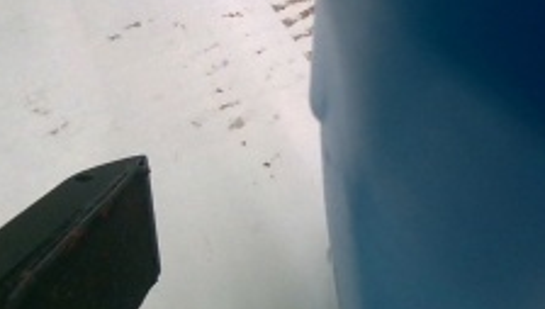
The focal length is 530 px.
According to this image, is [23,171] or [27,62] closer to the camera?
[23,171]

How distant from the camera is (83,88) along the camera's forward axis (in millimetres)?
227

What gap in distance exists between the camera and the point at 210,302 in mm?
169

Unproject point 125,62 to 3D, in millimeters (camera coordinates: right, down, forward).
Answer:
(-61, -39, 234)

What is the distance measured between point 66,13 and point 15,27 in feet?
0.072

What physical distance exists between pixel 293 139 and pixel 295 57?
4.4 cm

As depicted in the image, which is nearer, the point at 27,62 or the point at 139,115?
the point at 139,115

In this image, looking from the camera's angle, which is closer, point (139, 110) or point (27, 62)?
point (139, 110)

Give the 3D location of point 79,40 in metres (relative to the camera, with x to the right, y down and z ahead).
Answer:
(-0.083, -0.050, 0.244)

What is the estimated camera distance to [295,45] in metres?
0.231

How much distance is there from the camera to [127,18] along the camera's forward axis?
0.249 meters

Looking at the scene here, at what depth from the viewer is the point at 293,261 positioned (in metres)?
0.174

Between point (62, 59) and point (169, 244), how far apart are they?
10.4 centimetres

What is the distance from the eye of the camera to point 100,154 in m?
0.206

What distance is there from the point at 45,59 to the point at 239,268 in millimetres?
131

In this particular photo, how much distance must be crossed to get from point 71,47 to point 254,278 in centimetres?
13.6

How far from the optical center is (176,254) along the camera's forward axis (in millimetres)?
180

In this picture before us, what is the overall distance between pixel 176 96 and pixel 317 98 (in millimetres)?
57

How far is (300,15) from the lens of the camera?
24.1cm

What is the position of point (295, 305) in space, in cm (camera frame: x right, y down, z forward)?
(0.8, 4.7, 16.6)

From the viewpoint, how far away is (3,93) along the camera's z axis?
229 mm
